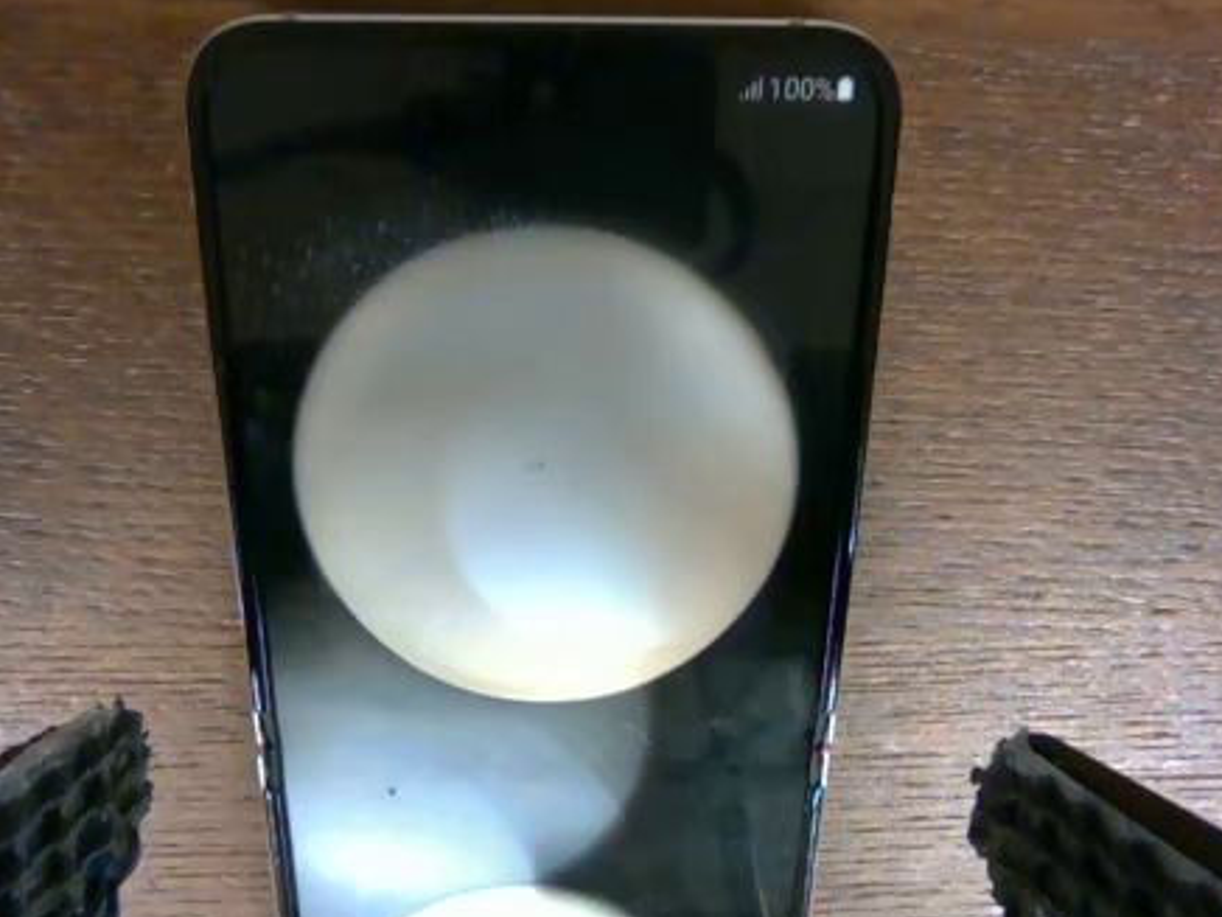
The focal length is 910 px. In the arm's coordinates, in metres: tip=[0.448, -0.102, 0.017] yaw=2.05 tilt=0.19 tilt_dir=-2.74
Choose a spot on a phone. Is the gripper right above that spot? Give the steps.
Phone: at (545, 214)
Spot straight below the gripper: (572, 699)
Offset right in the picture ≈ -0.004 m
Offset up in the picture ≈ 0.056 m
Picture right, in the arm's axes = (cos(yaw), sin(yaw)) = (cos(2.05), sin(2.05)) = (-0.461, 0.887)
Picture up, in the arm's axes = (-sin(yaw), cos(yaw)) = (-0.887, -0.461)
Move = offset right * picture right + offset up * picture up = -0.004 * (-0.461, 0.887) + 0.056 * (-0.887, -0.461) = (-0.048, -0.029) m
New position = tip + move = (0.448, -0.102) + (-0.048, -0.029) = (0.400, -0.131) m
Distance to move = sqrt((-0.048)^2 + (-0.029)^2) = 0.056 m
Lined up (within 0.02 m)? 0.056 >= 0.02, so no
